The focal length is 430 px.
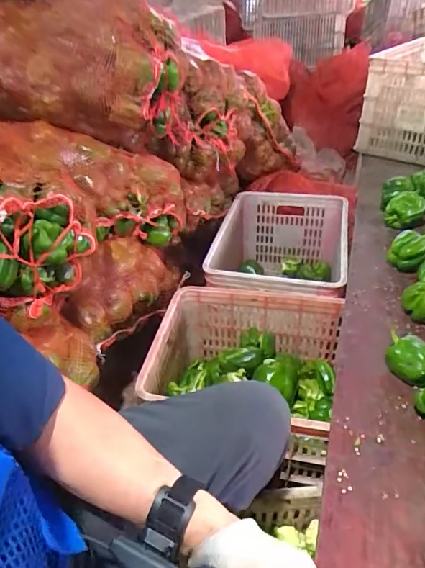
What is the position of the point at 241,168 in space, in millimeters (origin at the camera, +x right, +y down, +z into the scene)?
(104, -413, 1580)

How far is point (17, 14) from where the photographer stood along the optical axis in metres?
1.021

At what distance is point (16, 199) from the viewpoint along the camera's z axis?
684 mm

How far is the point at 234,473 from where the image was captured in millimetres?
483

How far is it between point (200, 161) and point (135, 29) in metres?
0.364

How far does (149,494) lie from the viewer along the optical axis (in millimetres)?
379

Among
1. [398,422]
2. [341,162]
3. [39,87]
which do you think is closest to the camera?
[398,422]

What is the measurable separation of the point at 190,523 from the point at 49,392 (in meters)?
0.170

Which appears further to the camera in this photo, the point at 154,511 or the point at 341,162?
the point at 341,162

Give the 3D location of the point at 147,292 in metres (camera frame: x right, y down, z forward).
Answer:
(-0.163, 0.023, 1.053)

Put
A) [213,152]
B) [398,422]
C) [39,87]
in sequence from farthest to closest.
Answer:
[213,152] → [39,87] → [398,422]

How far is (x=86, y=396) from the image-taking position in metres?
0.424

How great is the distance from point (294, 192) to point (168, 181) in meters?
0.536

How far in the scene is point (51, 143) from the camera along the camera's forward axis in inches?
38.40

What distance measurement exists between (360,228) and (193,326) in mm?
486

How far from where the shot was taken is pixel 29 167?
77.0 centimetres

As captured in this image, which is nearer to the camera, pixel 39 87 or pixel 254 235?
pixel 39 87

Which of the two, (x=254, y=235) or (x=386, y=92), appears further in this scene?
(x=254, y=235)

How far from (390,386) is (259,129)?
1.037 meters

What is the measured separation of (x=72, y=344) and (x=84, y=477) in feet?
1.620

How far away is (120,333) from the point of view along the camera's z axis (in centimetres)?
98.9

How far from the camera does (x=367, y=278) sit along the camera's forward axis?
3.006ft

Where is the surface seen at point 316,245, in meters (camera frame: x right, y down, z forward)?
(0.342, -0.126, 1.455)
